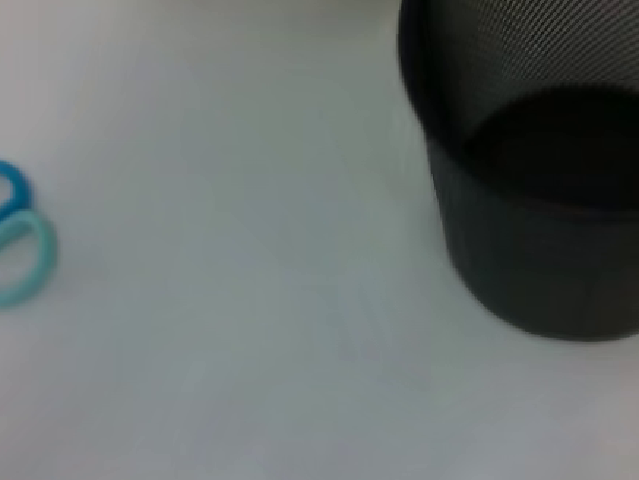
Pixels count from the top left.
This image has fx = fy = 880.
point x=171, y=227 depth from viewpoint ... 29 cm
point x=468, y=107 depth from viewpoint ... 25 cm
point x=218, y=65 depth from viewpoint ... 31 cm
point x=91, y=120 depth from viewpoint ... 31 cm
